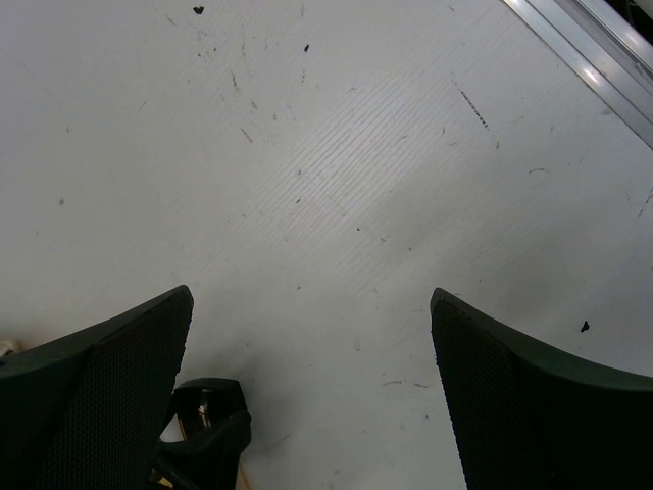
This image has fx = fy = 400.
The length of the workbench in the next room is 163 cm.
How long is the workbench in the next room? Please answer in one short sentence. The workbench in the next room is 163 cm long.
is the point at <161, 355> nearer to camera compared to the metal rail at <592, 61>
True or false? True
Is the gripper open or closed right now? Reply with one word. Open
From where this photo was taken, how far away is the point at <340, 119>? 30 centimeters
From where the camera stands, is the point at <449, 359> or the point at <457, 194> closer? The point at <449, 359>
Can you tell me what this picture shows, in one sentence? Two dark gripper fingers reach over a scuffed, pale surface, with a shiny metal rail in the top right corner and a black object near the left finger.
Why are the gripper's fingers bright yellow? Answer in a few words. They're black, not yellow.
